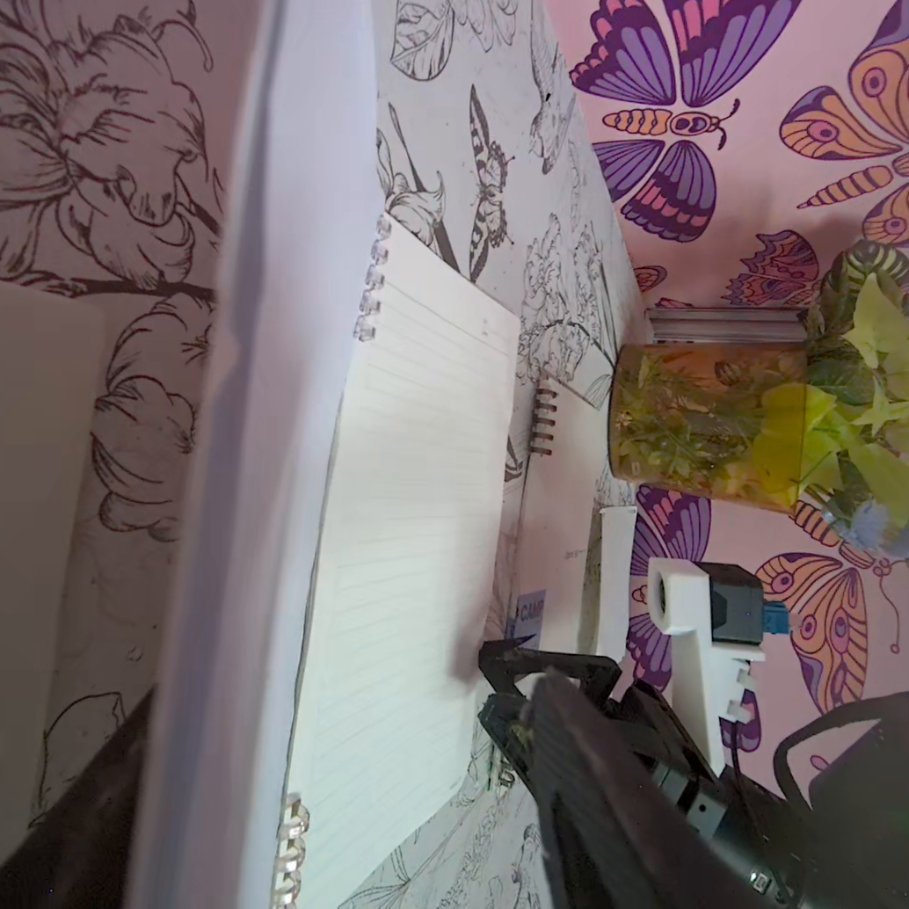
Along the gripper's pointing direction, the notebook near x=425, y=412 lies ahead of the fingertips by 17.1 centimetres.
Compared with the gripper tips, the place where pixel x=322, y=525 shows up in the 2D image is higher.
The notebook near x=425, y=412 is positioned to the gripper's right.
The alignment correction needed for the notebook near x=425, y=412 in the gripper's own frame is 2.5 centimetres right and 5.0 centimetres down.
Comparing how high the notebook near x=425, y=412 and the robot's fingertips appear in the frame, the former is higher.
